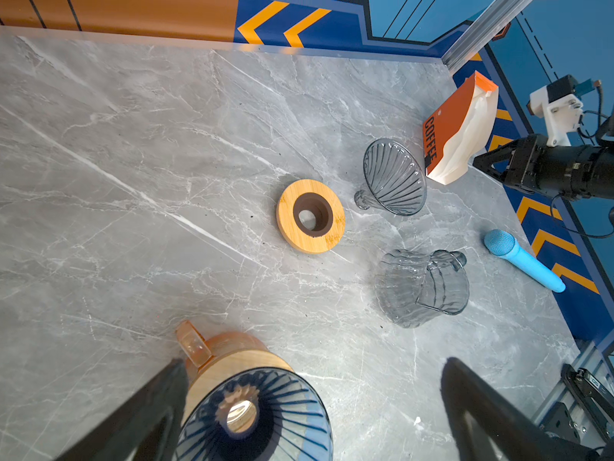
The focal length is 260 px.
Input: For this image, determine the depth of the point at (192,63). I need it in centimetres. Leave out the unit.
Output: 37.5
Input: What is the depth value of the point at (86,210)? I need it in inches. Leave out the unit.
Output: 11.1
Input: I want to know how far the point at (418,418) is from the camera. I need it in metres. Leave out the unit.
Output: 0.365
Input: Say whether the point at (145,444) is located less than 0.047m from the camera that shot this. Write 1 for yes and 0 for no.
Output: 0
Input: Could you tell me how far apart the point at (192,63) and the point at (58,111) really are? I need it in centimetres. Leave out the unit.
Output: 17.0
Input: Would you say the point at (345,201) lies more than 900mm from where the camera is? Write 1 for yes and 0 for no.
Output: 0
